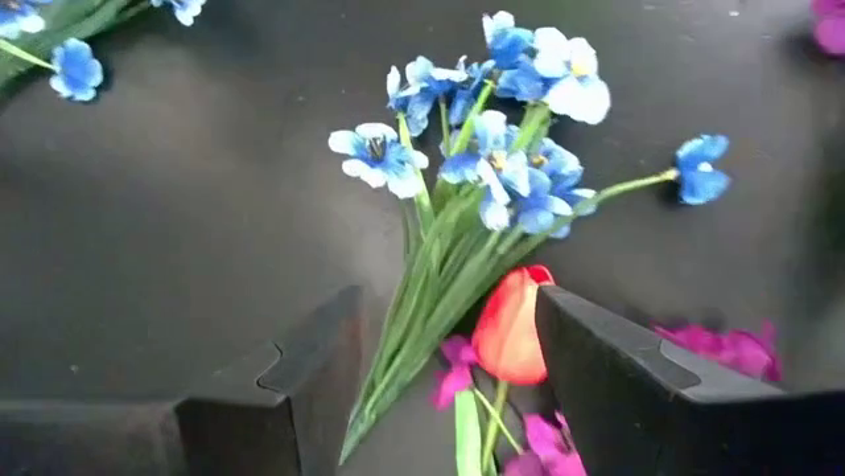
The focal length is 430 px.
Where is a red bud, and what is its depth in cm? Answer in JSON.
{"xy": [510, 324], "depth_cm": 17.1}
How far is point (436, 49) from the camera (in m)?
0.218
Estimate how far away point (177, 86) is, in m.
0.252
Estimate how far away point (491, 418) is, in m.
0.191
